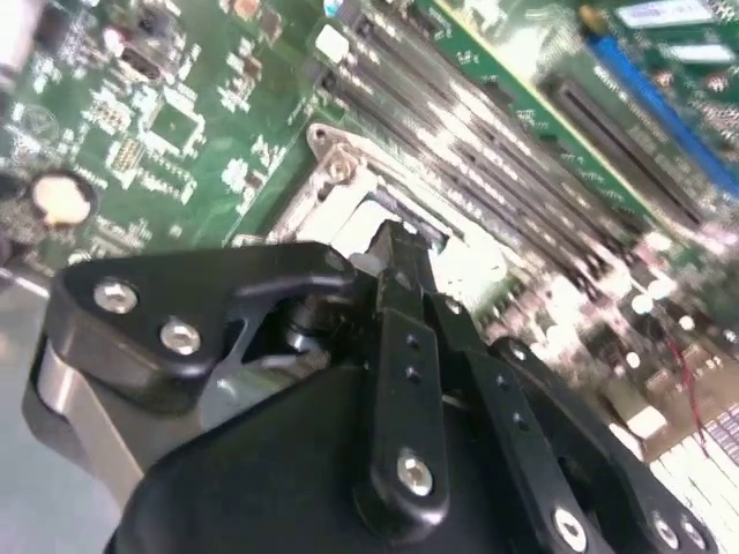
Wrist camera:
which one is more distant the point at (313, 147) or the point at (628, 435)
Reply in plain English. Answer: The point at (628, 435) is the more distant one.
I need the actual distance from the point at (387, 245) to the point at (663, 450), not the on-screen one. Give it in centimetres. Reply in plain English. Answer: About 17.8 cm.
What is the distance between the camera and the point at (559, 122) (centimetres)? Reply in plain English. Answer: Approximately 14.4 cm.
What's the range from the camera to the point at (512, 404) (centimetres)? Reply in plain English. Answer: Approximately 8.6 cm.
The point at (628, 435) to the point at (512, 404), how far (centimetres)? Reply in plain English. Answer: Roughly 17.2 cm.
